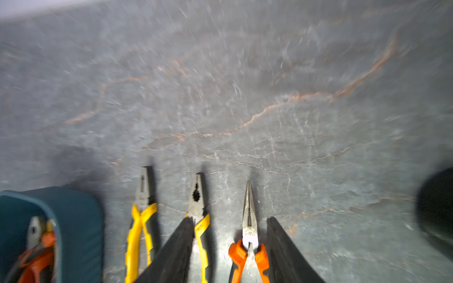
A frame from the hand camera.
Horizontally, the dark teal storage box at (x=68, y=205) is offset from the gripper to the left.
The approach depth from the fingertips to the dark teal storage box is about 9.9 cm.
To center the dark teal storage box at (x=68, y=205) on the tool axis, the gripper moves 23.0 cm to the left and 9.6 cm down.
